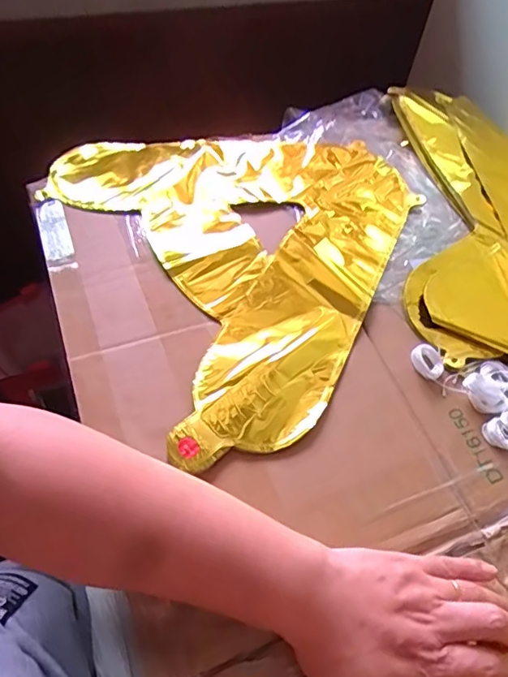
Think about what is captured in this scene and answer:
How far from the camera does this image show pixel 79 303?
470mm

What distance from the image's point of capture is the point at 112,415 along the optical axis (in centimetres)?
40.7

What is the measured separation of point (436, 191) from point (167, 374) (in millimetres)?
382

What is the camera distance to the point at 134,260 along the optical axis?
50.4 centimetres

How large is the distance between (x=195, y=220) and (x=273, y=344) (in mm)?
167

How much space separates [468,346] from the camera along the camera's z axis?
46.5 centimetres

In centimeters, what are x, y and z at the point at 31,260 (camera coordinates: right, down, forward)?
(-34.2, -11.9, 79.5)

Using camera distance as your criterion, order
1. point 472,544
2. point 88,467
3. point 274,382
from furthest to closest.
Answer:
point 274,382, point 472,544, point 88,467

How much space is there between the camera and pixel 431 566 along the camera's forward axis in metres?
0.337

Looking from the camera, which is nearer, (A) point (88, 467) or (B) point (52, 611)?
(A) point (88, 467)

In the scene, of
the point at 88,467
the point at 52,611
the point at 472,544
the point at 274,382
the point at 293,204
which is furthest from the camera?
the point at 293,204

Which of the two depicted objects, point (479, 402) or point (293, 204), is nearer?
point (479, 402)

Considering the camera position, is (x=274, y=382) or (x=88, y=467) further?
(x=274, y=382)

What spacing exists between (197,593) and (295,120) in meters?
0.555

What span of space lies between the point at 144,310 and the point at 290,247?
0.157 meters

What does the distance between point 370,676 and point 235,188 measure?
1.556 feet

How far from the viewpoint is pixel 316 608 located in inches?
11.70

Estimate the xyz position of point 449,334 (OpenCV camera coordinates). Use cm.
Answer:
(17.8, -0.3, 47.2)

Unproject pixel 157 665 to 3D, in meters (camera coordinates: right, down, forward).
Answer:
(-0.060, 0.204, 0.323)

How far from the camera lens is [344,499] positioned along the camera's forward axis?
1.253 ft

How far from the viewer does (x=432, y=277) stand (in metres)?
0.504

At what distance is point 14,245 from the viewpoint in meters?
0.711

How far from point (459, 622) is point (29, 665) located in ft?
1.114
